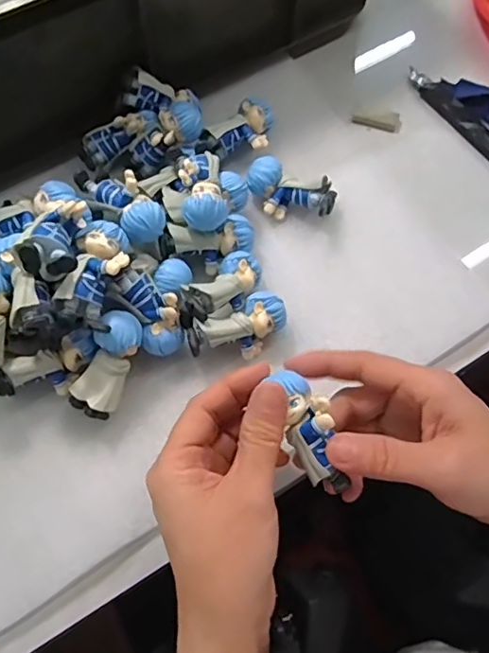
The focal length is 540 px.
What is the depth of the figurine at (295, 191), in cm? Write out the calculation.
Edges: (246, 176), (333, 208)
True size ≈ 6.4 cm
Size in pixels = √((333 − 246)² + (208 − 176)²) = 93 px
Depth = focal length × true size ÷ size in pixels = 540 × 6.4 ÷ 93 = 37.2 cm
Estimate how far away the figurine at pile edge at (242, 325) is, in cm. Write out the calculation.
Edges: (190, 351), (286, 309)
True size ≈ 6.5 cm
Size in pixels = √((286 − 190)² + (351 − 309)²) = 105 px
Depth = focal length × true size ÷ size in pixels = 540 × 6.5 ÷ 105 = 33.4 cm
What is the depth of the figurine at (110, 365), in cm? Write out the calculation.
Edges: (130, 313), (85, 413)
True size ≈ 6.4 cm
Size in pixels = √((130 − 85)² + (413 − 313)²) = 110 px
Depth = focal length × true size ÷ size in pixels = 540 × 6.4 ÷ 110 = 31.4 cm
